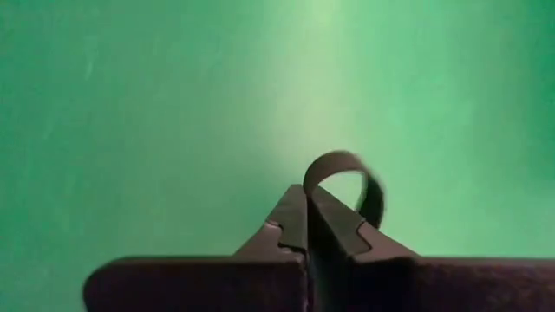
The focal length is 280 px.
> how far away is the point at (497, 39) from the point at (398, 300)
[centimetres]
23.8 cm
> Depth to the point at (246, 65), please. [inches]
7.3 in
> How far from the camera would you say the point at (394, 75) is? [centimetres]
19.3 cm
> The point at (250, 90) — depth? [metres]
0.185 m
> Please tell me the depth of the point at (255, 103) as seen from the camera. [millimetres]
184 mm
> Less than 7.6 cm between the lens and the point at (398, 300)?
yes
